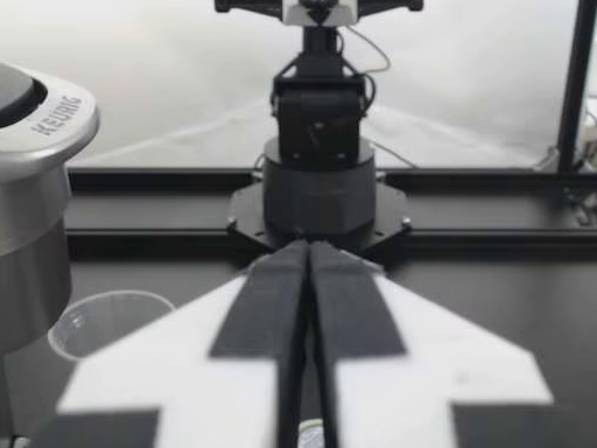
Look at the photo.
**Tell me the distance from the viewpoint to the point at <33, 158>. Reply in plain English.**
Maybe 285 mm.

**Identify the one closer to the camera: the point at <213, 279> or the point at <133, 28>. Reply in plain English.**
That's the point at <213, 279>.

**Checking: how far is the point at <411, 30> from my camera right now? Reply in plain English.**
972 mm or so.

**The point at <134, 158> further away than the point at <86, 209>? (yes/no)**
yes

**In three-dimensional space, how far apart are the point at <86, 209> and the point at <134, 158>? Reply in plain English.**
I'd say 177 mm.

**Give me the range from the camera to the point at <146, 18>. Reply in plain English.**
I'd say 961 mm.

